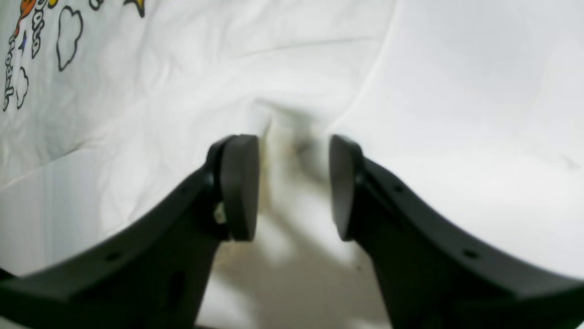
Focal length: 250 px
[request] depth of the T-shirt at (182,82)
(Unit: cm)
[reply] About 19.7 cm from the camera.
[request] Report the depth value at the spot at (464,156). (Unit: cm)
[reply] I'd say 12.1 cm.
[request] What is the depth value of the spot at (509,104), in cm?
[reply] Maybe 11.5 cm.
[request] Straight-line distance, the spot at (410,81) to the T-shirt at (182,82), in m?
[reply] Estimated: 0.164 m.
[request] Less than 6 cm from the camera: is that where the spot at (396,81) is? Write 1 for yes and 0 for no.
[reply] 0
